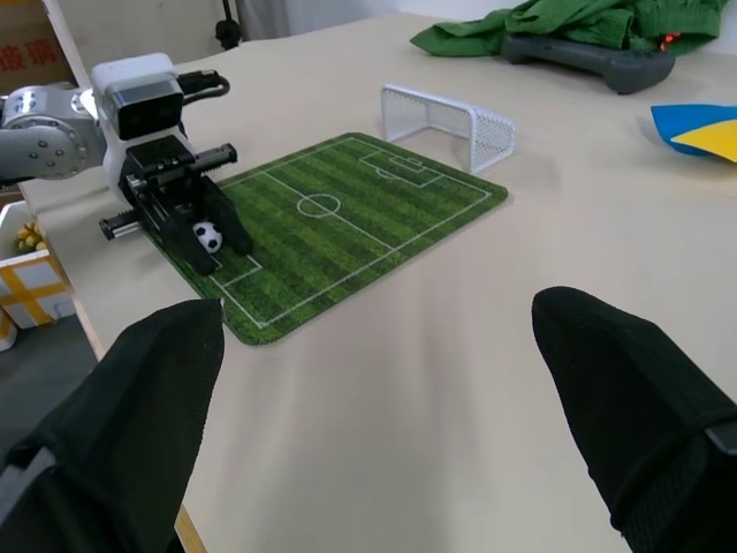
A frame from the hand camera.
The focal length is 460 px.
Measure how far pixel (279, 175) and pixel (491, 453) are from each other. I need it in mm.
300 millimetres
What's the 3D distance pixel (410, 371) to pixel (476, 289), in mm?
73 millimetres
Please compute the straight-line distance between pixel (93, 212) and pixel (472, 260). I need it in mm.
313 millimetres
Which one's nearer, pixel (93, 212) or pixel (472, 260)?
pixel (472, 260)
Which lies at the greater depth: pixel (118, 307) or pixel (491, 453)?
pixel (118, 307)
